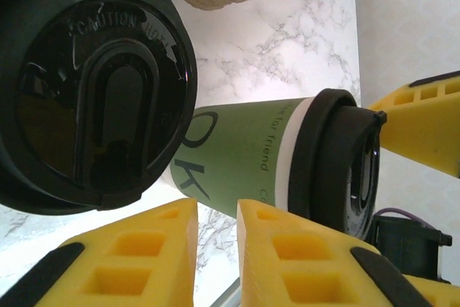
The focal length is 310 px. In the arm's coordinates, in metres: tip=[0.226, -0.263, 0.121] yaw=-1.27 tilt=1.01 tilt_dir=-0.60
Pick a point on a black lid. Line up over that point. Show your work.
Black lid: at (82, 64)
Spot straight below the gripper: (61, 176)
Offset right in the image ≈ -0.033 m, ignoring height (the point only appears right of the landing spot because of the viewpoint)
Offset up in the image ≈ 0.044 m
Image right, in the arm's axes = (cos(yaw), sin(yaw)) = (cos(-1.27), sin(-1.27)) = (0.296, -0.955)
Image up, in the arm's axes = (-sin(yaw), cos(yaw)) = (0.955, 0.296)
Move = offset right · image right + offset up · image up = -0.033 · (0.296, -0.955) + 0.044 · (0.955, 0.296) = (0.032, 0.045) m
Goal = tip + move = (0.226, -0.263) + (0.032, 0.045) = (0.258, -0.218) m
Length of the move = √(0.032² + 0.045²) = 0.055 m
Lined up before the move (within 0.02 m)? 0.055 ≥ 0.02, so no
